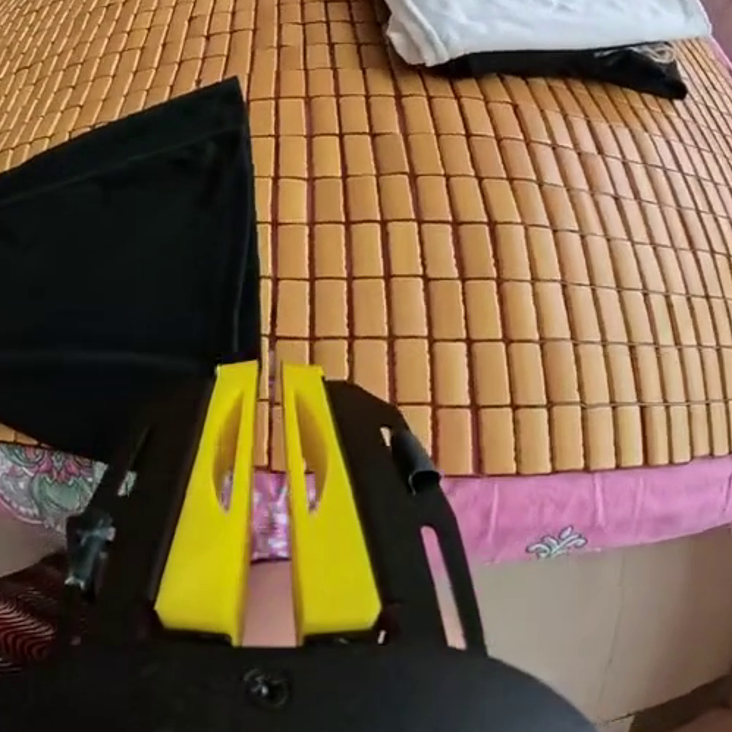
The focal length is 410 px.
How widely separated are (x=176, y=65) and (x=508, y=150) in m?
0.273

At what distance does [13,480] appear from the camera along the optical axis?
7.86 inches

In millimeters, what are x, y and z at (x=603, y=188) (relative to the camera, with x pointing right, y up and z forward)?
(175, 122, 260)

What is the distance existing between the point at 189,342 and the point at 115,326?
0.051 metres

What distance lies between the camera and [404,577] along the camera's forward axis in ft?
0.217

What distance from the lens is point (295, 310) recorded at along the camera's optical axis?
22.5 cm

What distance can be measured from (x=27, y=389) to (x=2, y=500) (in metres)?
0.094

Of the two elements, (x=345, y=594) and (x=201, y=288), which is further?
(x=201, y=288)

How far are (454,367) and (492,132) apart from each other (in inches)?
6.63

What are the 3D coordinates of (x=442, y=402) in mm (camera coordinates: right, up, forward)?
(41, -19, 218)

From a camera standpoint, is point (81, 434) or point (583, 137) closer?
point (81, 434)

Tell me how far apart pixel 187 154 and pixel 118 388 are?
0.163m

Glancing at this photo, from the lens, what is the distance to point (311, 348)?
0.223 m

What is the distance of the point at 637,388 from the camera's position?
0.747 ft

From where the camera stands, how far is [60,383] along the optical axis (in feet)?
0.667

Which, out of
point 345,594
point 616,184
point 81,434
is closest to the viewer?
point 345,594

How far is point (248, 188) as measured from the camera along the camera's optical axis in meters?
0.236

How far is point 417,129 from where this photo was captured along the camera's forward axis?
0.841 feet

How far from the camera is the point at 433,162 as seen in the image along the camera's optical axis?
25.0 centimetres

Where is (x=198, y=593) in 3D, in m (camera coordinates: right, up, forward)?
(-0.026, -0.037, 0.057)

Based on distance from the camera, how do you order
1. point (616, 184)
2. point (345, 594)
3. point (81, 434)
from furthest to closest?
point (616, 184), point (81, 434), point (345, 594)

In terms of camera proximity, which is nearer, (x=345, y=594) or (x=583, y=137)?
(x=345, y=594)

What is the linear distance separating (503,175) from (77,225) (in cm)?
28.9
